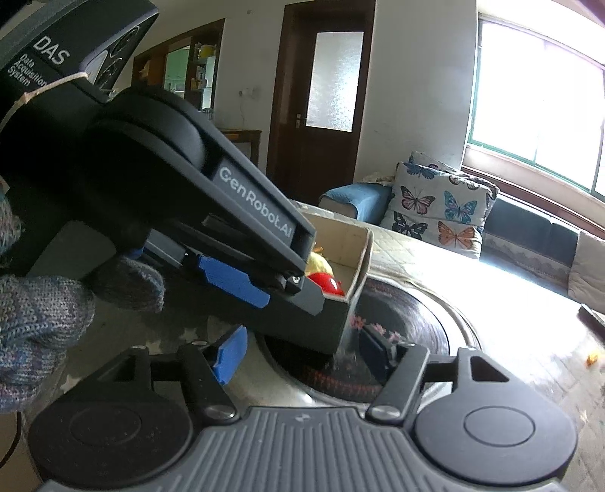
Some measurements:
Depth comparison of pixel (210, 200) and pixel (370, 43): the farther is pixel (370, 43).
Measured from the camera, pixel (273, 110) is 2.22 m away.
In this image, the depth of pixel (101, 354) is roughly 0.22 m.
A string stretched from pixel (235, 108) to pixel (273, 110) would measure 0.47 m.
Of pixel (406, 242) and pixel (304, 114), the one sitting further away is pixel (304, 114).
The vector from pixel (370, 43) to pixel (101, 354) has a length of 2.30 m.
